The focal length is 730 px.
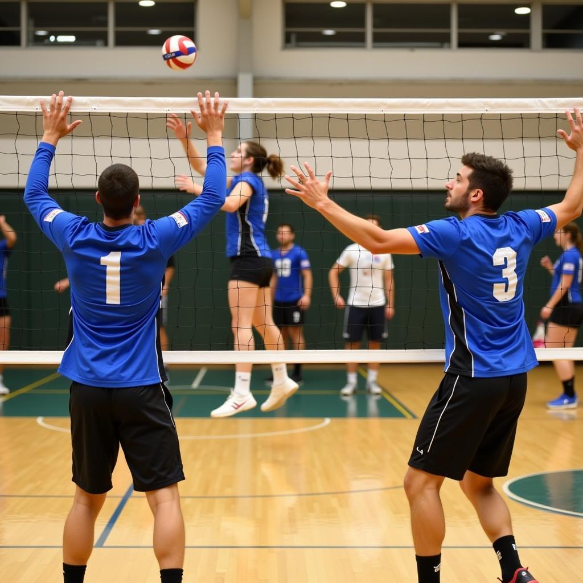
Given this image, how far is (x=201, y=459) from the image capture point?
20.2ft

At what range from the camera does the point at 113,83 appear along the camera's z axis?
40.8 feet

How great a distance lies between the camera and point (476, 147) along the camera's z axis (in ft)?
41.8

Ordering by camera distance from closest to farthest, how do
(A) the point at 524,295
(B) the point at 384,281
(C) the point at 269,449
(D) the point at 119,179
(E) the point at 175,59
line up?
(D) the point at 119,179, (E) the point at 175,59, (C) the point at 269,449, (B) the point at 384,281, (A) the point at 524,295

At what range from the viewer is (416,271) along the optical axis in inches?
467

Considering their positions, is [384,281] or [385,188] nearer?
[384,281]

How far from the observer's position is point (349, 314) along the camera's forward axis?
9.68 m

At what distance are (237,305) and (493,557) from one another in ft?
7.90

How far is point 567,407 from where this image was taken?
28.2ft

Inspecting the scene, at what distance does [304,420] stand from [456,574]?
167 inches

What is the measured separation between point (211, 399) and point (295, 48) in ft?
21.7

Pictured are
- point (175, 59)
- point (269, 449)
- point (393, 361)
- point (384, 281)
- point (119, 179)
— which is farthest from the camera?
point (384, 281)

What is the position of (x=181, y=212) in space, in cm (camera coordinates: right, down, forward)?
(-46, -33, 307)

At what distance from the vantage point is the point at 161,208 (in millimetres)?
12359

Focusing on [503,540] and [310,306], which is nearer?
[503,540]

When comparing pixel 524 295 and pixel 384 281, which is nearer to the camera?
pixel 384 281

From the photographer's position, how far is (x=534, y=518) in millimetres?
4590

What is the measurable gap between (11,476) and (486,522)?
12.3 ft

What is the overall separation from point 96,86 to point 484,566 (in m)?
10.8

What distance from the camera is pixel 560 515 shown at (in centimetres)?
464

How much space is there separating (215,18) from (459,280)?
421 inches

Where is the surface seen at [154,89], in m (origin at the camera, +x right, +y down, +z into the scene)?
(-2.33, -3.42, 12.42)

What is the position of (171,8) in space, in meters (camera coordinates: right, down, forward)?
(-2.08, -4.91, 12.76)
